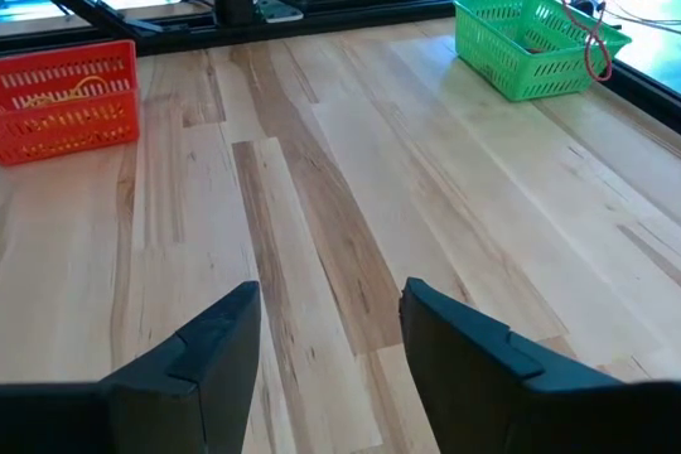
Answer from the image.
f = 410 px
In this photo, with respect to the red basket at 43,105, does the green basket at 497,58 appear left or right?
right

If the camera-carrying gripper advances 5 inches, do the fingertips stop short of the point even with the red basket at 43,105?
Yes

